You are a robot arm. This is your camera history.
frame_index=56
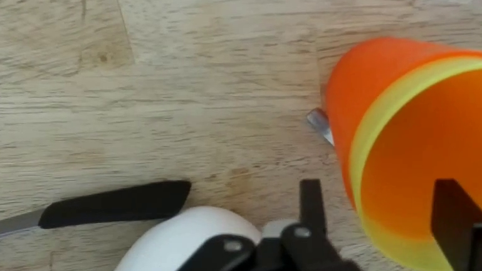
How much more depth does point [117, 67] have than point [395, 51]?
Just about 6.1 cm.
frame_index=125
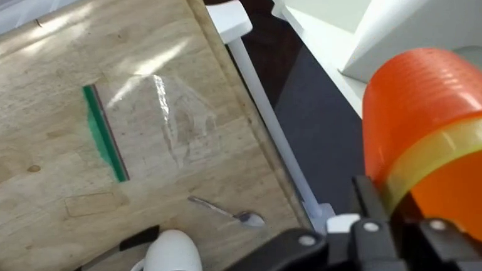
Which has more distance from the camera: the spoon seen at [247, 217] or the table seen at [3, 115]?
The spoon lies farther out.
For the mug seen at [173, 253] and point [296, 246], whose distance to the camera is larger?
Probably the mug seen at [173, 253].
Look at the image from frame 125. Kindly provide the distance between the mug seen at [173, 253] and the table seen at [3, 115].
The distance is about 31.4 cm.
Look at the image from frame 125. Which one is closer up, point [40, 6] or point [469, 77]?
Point [469, 77] is closest.
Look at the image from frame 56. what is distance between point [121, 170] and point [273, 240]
Somewhere around 14.2 cm.
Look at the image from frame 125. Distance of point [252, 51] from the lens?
It's about 171.7 cm away.
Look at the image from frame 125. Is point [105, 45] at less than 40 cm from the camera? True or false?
false
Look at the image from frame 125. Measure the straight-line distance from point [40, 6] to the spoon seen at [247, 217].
Close to 47.1 cm.
